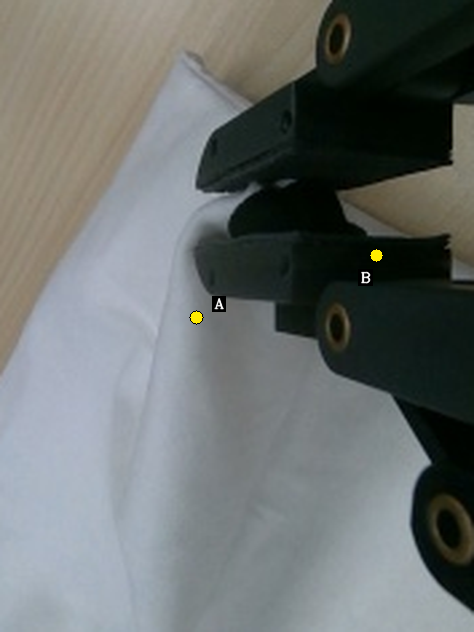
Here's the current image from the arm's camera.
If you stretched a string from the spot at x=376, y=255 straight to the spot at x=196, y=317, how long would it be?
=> ~64mm.
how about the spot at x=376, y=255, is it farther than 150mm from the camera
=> No.
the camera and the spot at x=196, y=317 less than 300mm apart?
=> Yes.
